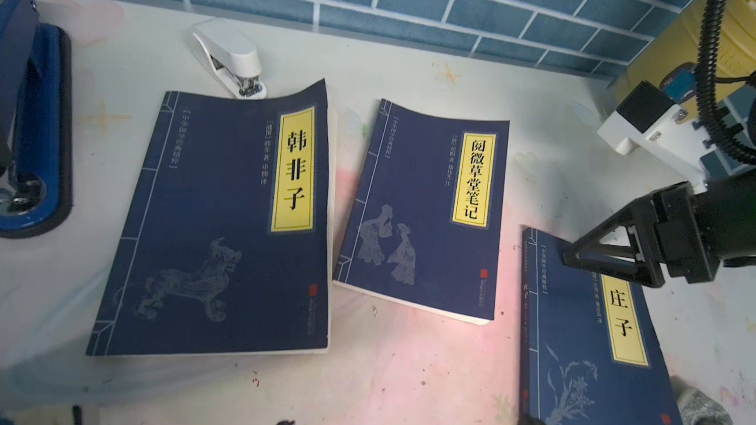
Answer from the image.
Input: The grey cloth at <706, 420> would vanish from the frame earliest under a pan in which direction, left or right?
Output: left
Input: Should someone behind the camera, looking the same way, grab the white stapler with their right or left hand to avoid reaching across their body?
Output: left
